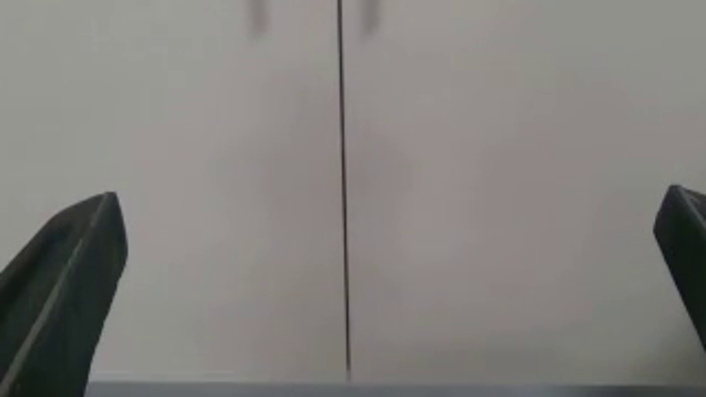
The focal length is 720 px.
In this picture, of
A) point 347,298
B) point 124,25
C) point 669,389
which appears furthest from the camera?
point 669,389

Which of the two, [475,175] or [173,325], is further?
[173,325]

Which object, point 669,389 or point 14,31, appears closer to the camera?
point 14,31

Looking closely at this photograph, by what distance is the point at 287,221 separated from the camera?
63.4 centimetres

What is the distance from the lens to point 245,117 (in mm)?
569

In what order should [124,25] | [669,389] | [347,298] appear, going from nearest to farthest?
[124,25] → [347,298] → [669,389]

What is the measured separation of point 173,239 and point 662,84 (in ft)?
1.376

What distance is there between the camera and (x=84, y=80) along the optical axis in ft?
1.799

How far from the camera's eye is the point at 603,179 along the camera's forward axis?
1.974ft

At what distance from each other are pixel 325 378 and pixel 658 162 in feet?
1.300

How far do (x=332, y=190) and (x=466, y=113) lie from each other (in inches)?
5.10

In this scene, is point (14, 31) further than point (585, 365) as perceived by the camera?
No

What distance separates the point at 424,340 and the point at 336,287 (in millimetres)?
116

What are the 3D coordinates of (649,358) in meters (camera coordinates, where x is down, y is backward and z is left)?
(0.164, -0.736, -0.302)

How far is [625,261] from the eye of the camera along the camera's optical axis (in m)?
0.656

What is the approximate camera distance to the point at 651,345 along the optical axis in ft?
2.375

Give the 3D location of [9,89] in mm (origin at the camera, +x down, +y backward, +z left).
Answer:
(-83, -553, 262)

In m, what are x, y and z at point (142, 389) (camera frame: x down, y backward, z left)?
(0.230, -0.856, 0.255)

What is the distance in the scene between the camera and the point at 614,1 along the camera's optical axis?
51.0 centimetres

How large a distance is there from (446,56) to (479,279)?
0.755 ft

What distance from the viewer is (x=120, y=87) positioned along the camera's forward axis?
1.812ft

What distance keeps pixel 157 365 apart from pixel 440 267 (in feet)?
1.033

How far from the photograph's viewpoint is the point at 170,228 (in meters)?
0.636
